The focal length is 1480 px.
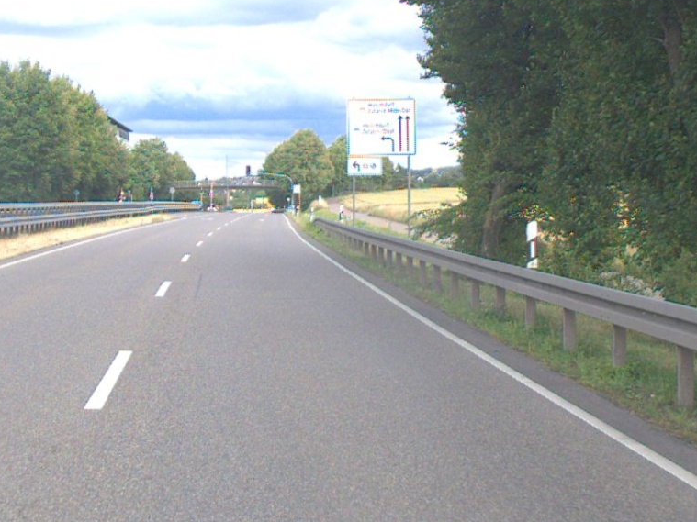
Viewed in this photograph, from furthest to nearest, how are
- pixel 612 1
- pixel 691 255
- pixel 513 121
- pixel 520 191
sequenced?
1. pixel 513 121
2. pixel 520 191
3. pixel 612 1
4. pixel 691 255

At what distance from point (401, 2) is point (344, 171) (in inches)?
757

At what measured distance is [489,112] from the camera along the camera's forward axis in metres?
36.3

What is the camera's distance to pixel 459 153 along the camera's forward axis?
38436 mm

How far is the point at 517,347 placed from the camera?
51.3ft

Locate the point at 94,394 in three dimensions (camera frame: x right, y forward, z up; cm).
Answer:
(-198, 1150, -100)

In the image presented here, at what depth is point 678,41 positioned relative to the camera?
64.0 feet

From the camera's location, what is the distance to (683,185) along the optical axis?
19.0m

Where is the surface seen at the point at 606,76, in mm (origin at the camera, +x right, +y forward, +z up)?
(3758, 21860, 2571)

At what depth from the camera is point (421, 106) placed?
54.1 m

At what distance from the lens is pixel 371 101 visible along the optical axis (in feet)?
178

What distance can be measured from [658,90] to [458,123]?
19.1m

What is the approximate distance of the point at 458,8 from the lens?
1189 inches

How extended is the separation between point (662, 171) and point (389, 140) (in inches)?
1321

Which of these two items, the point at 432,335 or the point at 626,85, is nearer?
the point at 432,335

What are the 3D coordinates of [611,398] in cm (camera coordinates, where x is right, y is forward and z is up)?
(204, 1179, -102)

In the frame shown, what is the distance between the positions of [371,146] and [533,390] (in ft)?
140

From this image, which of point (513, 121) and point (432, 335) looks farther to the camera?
point (513, 121)

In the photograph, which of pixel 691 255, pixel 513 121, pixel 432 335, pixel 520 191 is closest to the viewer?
pixel 432 335

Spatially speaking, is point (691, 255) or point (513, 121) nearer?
point (691, 255)

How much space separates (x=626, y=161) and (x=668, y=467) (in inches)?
514

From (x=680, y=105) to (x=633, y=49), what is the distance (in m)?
1.59

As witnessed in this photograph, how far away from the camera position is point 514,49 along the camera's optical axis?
1281 inches
